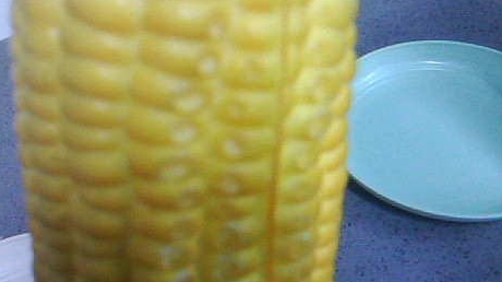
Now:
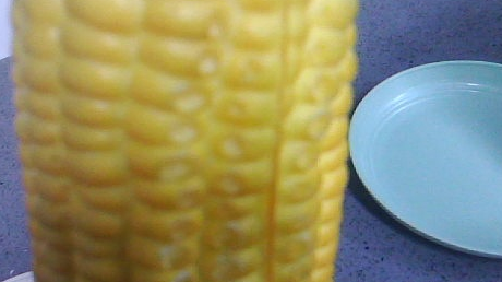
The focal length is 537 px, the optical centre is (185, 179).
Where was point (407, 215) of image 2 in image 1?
[374, 183]
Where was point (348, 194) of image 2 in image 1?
hidden
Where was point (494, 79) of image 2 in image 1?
[462, 57]
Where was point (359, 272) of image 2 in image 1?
hidden
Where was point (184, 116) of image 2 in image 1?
moved
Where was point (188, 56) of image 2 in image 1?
moved
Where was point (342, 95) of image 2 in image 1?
on the gripper
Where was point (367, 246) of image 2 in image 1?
hidden
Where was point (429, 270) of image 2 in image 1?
[393, 233]
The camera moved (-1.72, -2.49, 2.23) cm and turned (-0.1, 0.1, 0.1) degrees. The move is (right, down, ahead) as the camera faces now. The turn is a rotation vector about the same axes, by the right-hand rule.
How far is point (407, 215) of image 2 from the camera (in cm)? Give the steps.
Match in image 1: (374, 183)
Lens distortion: small
With the camera's turn undone = (374, 183) rotated by (0.1, -0.1, -0.1) degrees = (373, 182)
Parallax in x = 373 - 407 = -34 px
Pixels from centre = 373 - 185 = 188 px
Depth = (focal length * move right - pixels from centre * move ahead) / parallax = (537 * (-1.72) - 188 * 2.23) / (-34) = (-923.64 - 419.24) / (-34) = -1342.88 / (-34) = 39.5 cm
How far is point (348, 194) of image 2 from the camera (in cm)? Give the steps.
Match in image 1: hidden, so can't triangulate
Depth by eye ~ 43.1 cm
